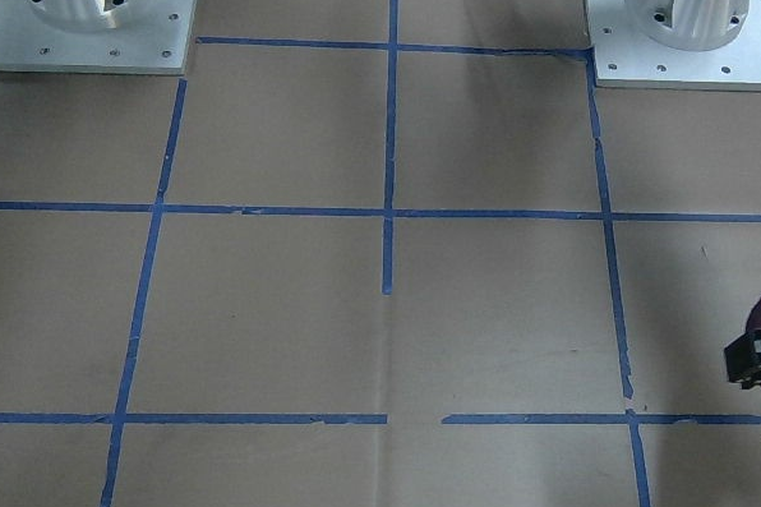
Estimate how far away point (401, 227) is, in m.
0.960
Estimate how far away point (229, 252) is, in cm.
93.8
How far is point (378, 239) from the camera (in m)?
0.953
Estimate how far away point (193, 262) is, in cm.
93.3
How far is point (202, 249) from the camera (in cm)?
93.9
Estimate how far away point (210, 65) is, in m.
1.058
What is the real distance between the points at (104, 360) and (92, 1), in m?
0.449
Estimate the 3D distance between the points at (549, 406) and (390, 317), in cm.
18.4
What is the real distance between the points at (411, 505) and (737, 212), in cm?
48.9
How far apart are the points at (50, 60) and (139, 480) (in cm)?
53.3
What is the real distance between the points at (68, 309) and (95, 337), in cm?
4.6
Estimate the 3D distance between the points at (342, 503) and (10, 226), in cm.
47.0
